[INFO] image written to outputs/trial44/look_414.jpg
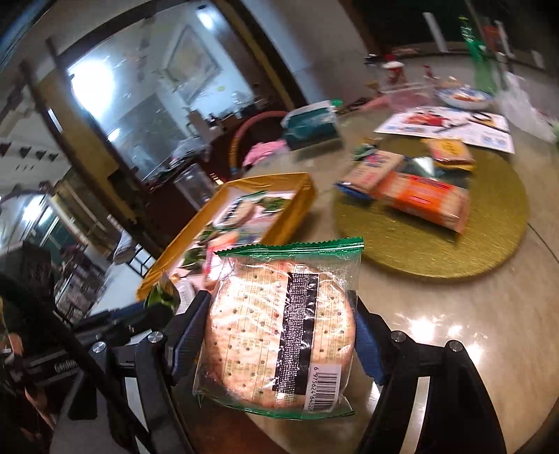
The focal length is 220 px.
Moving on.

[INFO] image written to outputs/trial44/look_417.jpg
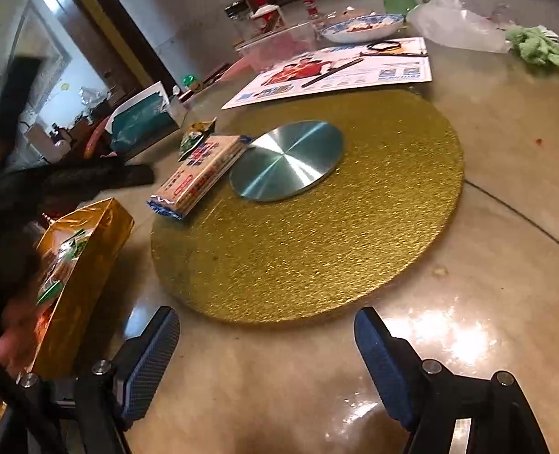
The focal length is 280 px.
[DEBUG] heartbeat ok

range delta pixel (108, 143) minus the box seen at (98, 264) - 99.3 centimeters
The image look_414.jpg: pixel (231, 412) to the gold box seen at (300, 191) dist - 30.7 centimeters
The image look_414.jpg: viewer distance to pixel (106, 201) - 102.0 centimeters
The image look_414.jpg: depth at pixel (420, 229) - 21.4 centimeters
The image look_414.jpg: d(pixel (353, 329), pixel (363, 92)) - 182.8 centimeters
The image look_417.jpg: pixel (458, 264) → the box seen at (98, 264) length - 31.2 centimeters
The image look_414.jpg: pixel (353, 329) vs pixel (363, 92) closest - pixel (353, 329)
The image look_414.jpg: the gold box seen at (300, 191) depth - 30.3 centimeters
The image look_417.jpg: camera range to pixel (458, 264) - 15.4 centimeters
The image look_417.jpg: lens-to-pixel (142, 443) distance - 15.0 centimeters
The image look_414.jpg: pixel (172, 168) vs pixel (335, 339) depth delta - 113.8 centimeters
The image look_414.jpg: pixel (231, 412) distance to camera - 18.4 centimeters
